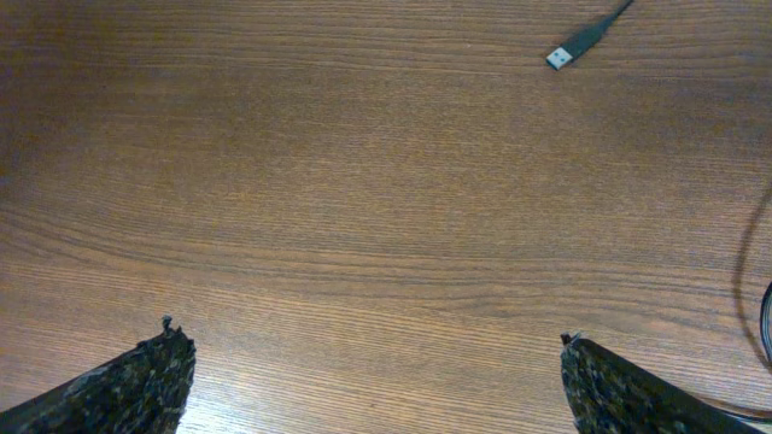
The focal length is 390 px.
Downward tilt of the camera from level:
77°
